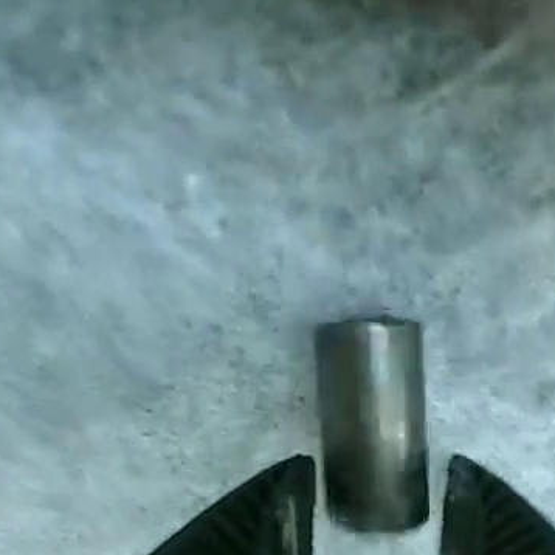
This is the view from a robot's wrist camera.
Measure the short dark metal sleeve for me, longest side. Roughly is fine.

4cm.

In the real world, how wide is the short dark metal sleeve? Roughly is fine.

2cm.

